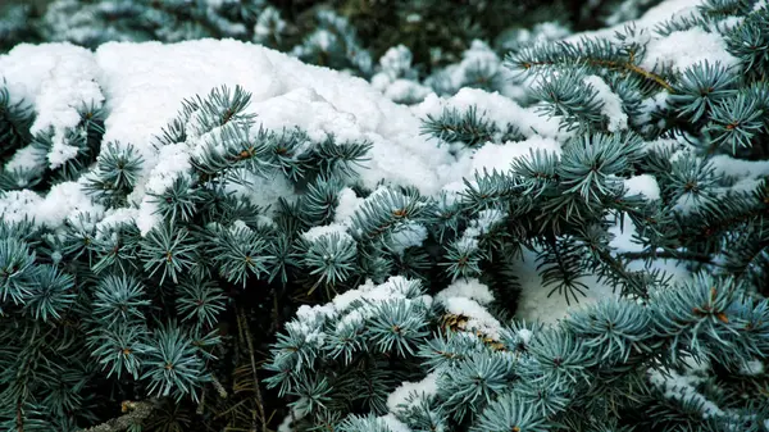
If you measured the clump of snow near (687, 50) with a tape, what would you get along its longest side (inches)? Roughly 3.1in.
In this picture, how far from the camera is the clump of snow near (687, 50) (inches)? It's roughly 39.3in from the lens.
